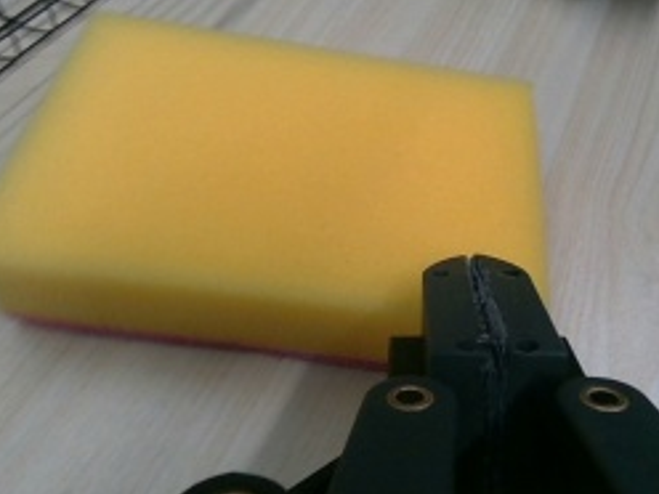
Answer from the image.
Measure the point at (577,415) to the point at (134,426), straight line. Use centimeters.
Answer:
9.6 cm
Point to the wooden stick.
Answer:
not visible
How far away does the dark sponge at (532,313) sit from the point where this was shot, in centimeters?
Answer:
no dark sponge visible
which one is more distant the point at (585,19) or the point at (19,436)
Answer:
the point at (585,19)
